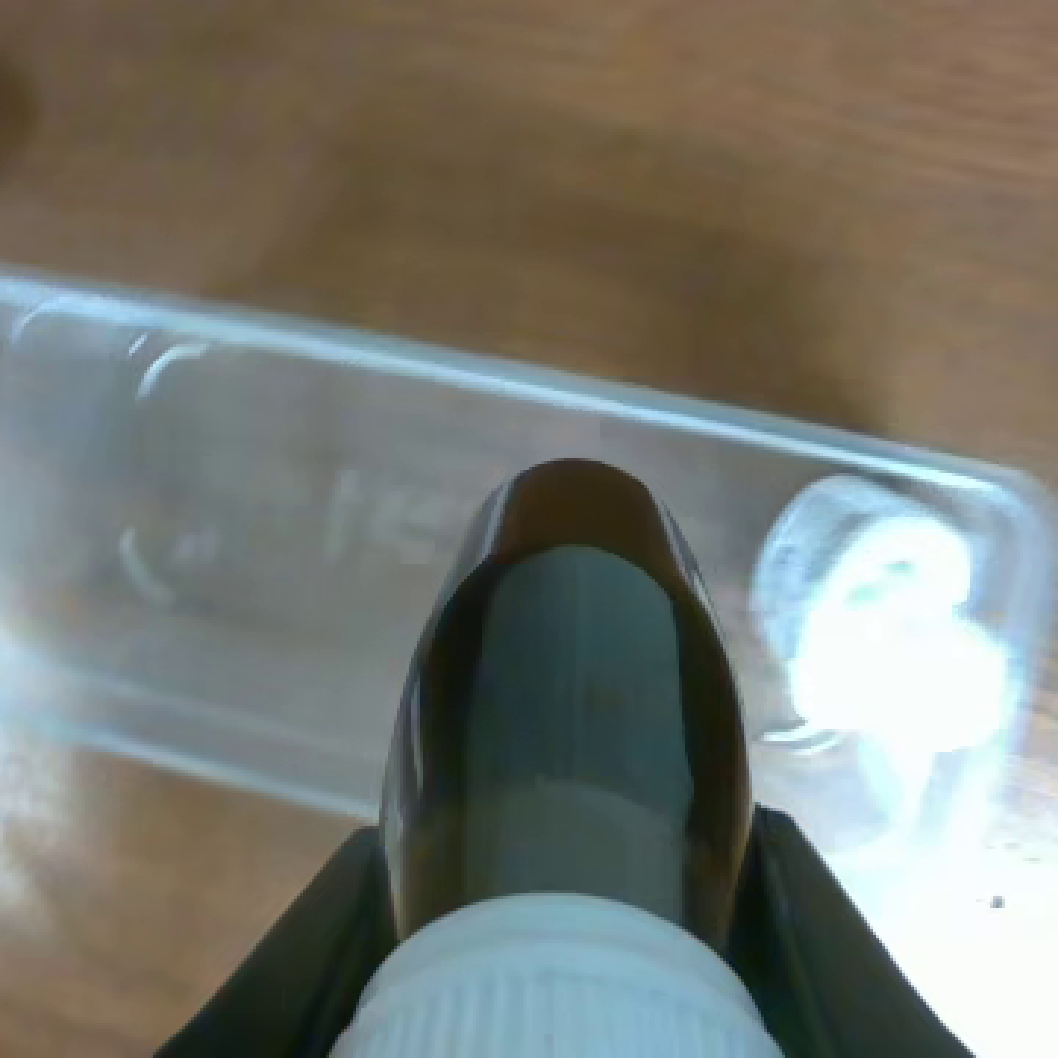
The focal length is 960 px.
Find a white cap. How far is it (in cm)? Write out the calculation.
Position in the image: (551, 974)
Edge pixels: (374, 975), (736, 975)
Span in pixels = 736 − 374 = 362 px
Actual span ≈ 2.5 cm
Depth = focal length × actual span / span in pixels = 960 × 2.5 / 362 = 6.6 cm
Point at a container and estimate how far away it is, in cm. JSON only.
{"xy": [198, 471], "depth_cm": 37.2}
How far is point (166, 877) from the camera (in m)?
0.405
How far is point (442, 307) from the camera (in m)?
0.348
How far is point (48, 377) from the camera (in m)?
0.375
